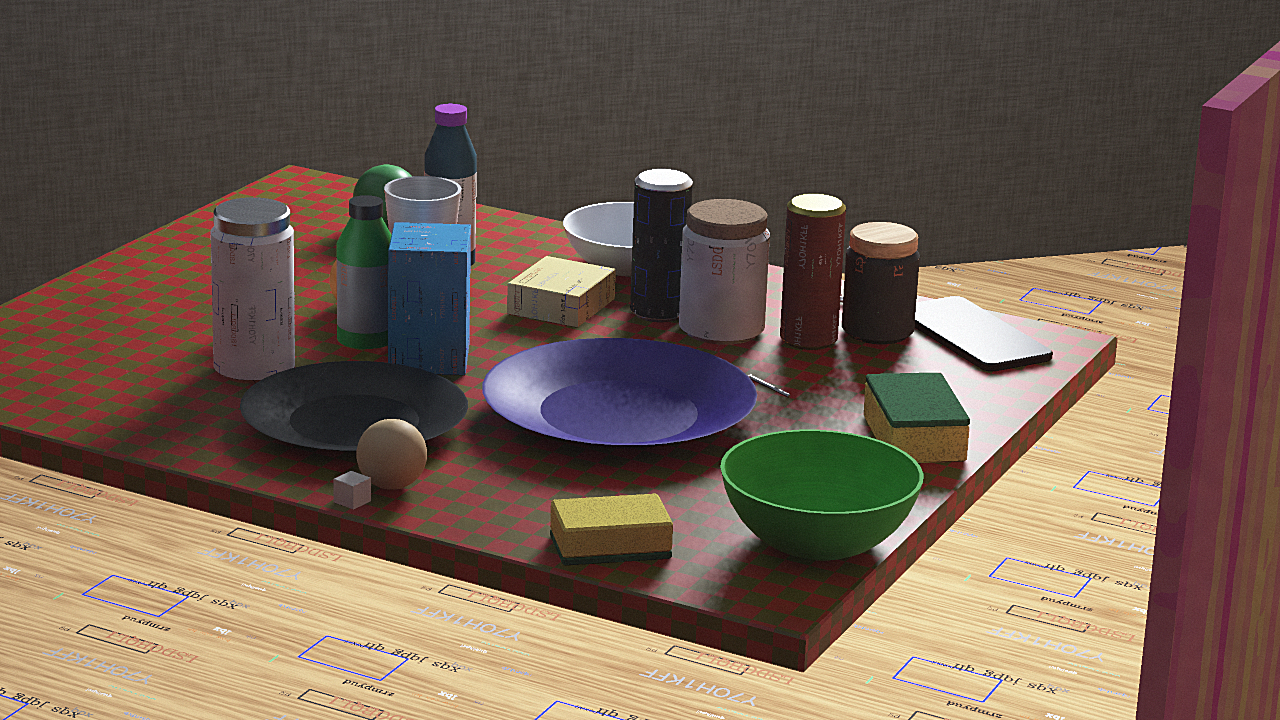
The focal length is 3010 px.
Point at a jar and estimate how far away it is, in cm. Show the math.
Pixel: (724, 271)
Opposite edges: (721, 344), (727, 199)
Apparent span = sqrt((727 - 721)^2 + (344 - 199)^2) = 145 px
True span ≈ 13.2 cm
Depth = focal length * true span / apparent span = 3010 * 13.2 / 145 = 274.0 cm
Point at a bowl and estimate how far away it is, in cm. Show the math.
Pixel: (821, 486)
Opposite edges: (728, 495), (918, 495)
Apparent span = 918 - 728 = 190 px
True span ≈ 14.5 cm
Depth = focal length * true span / apparent span = 3010 * 14.5 / 190 = 229.7 cm
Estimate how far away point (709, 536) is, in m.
2.364
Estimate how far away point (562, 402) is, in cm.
259.1
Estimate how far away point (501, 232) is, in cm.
299.3
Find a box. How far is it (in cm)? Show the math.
Pixel: (429, 296)
Opposite edges: (427, 370), (429, 223)
Apparent span = sqrt((429 - 427)^2 + (370 - 223)^2) = 147 px
True span ≈ 12.9 cm
Depth = focal length * true span / apparent span = 3010 * 12.9 / 147 = 264.1 cm
